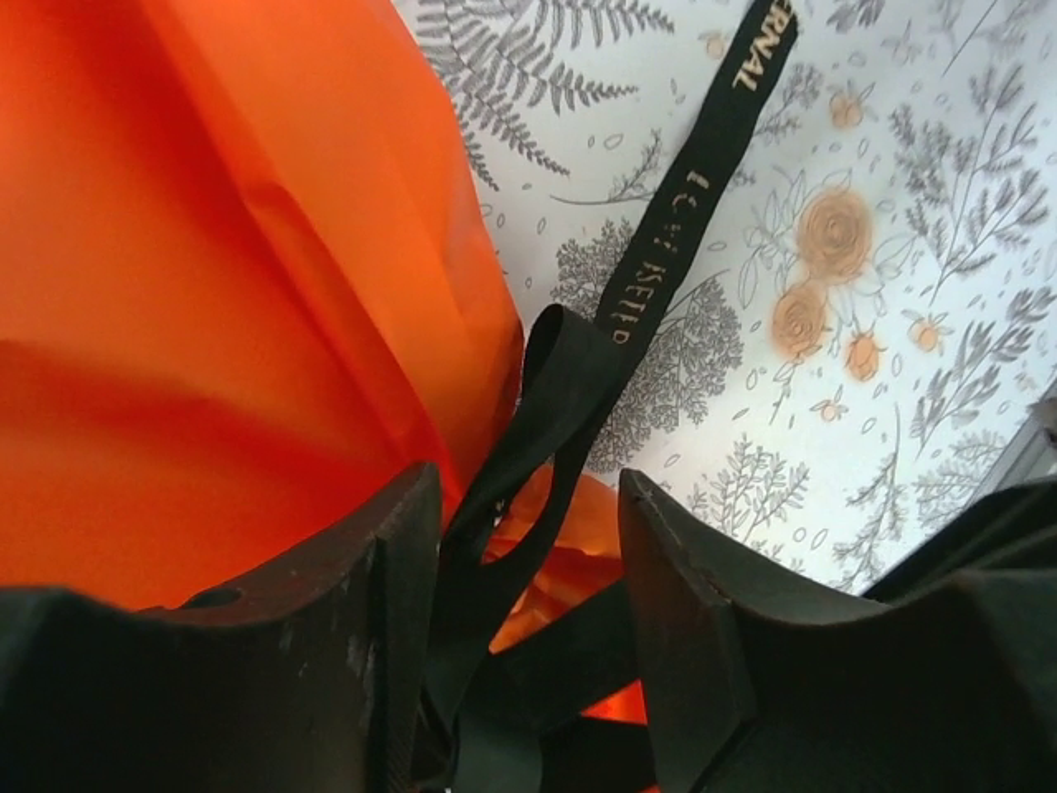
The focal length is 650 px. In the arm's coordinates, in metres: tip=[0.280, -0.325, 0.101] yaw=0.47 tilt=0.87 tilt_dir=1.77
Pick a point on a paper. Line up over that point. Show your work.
Paper: at (215, 298)
Where the gripper would land: (501, 464)
Gap right in the image ~ -0.069 m
Gap up in the image ~ 0.042 m
Image right, in the arm's axes = (cos(yaw), sin(yaw)) = (cos(0.47), sin(0.47)) = (0.892, 0.453)
Image up, in the arm's axes = (-sin(yaw), cos(yaw)) = (-0.453, 0.892)
Move = gap right * image right + gap up * image up = -0.069 * (0.892, 0.453) + 0.042 * (-0.453, 0.892) = (-0.081, 0.006) m
New position = tip + move = (0.280, -0.325) + (-0.081, 0.006) = (0.199, -0.319) m
Distance to move = sqrt((-0.081)**2 + 0.006**2) = 0.081 m
Already lined up (within 0.02 m)? 0.081 >= 0.02, so no
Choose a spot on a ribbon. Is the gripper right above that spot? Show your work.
Ribbon: at (663, 283)
Where the gripper would land: (501, 464)
Gap right in the image ~ 0.079 m
Gap up in the image ~ 0.058 m
Image right, in the arm's axes = (cos(yaw), sin(yaw)) = (cos(0.47), sin(0.47)) = (0.892, 0.453)
Image up, in the arm's axes = (-sin(yaw), cos(yaw)) = (-0.453, 0.892)
Move = gap right * image right + gap up * image up = 0.079 * (0.892, 0.453) + 0.058 * (-0.453, 0.892) = (0.044, 0.088) m
New position = tip + move = (0.280, -0.325) + (0.044, 0.088) = (0.324, -0.237) m
Distance to move = sqrt(0.044**2 + 0.088**2) = 0.098 m
Lined up (within 0.02 m)? 0.098 >= 0.02, so no
